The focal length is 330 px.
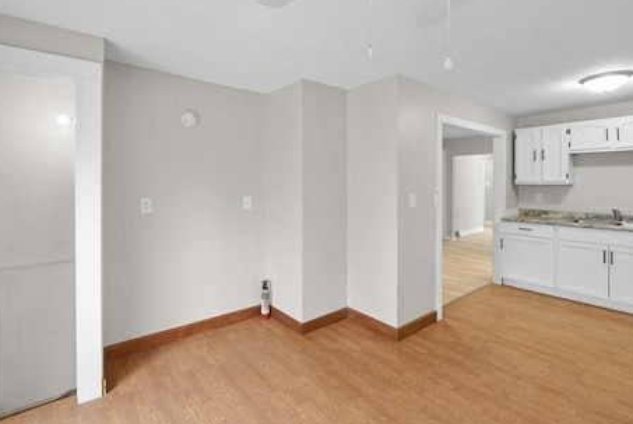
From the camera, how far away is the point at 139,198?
2767 millimetres

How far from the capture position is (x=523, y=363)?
2.44m

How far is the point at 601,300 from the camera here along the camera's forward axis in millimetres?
3375

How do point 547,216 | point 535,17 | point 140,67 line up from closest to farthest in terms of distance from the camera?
point 535,17
point 140,67
point 547,216

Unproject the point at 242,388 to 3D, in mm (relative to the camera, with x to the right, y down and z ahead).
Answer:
(-481, 1166, 2302)

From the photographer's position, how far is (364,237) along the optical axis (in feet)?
10.3

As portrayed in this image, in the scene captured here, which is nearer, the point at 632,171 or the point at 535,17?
the point at 535,17

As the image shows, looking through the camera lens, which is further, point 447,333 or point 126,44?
point 447,333

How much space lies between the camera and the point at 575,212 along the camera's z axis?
3996mm

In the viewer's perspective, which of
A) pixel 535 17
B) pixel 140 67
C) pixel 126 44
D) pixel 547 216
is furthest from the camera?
pixel 547 216

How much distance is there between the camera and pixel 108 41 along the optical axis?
2210 millimetres

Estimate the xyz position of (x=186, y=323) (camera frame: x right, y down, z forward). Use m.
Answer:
(-1.13, 0.97, 3.05)

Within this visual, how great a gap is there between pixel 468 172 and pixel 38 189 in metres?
8.41

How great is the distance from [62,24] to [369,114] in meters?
2.28

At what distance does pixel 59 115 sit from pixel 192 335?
2184 millimetres

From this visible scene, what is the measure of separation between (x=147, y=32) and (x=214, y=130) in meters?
1.08

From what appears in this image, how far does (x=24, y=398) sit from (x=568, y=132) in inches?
239

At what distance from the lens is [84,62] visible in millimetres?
2073

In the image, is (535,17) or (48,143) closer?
(535,17)

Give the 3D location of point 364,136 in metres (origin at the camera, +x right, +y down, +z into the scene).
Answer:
(0.47, -0.74, 3.09)

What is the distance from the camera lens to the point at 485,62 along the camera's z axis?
2.43 m

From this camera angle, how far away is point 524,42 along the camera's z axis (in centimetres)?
207

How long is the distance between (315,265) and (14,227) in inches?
95.1
